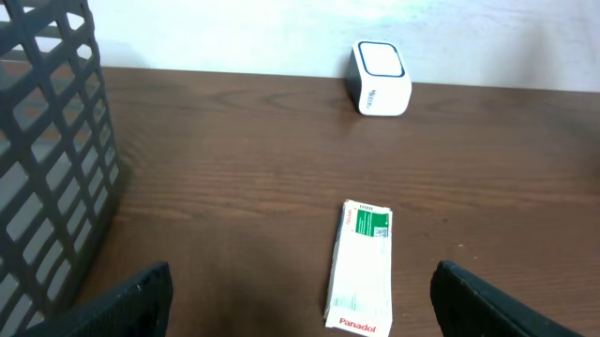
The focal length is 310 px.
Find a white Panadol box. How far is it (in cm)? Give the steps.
Pixel: (359, 299)
Endpoints: (333, 264), (390, 272)
Apparent size = √((390 - 333)² + (272 - 264)²) = 58 px
Physical size ≈ 5.2 cm
Distance = focal length · physical size / apparent size = 310 · 5.2 / 58 = 27.8 cm
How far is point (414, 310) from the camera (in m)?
0.275
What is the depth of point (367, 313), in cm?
24.6
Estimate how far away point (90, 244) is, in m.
0.256
